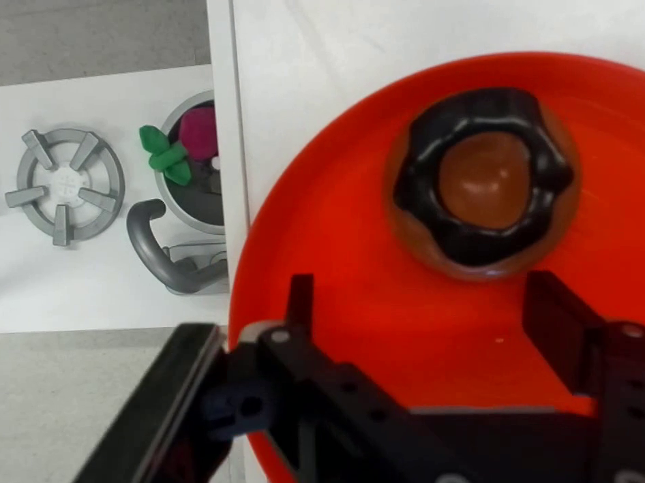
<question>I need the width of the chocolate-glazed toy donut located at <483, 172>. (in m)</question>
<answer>~0.056 metres</answer>
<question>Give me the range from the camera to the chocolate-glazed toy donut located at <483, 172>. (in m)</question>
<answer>~0.146 metres</answer>
